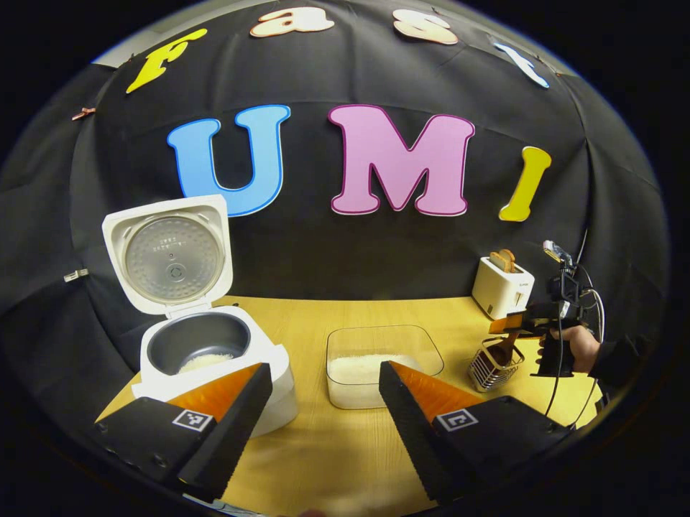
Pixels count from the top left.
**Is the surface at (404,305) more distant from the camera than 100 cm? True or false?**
false

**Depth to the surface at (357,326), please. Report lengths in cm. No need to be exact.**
62 cm

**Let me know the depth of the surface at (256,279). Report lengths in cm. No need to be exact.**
67 cm

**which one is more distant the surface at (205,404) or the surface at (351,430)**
the surface at (351,430)

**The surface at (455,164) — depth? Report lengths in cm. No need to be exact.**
49 cm

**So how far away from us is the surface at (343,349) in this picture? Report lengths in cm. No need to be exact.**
46 cm

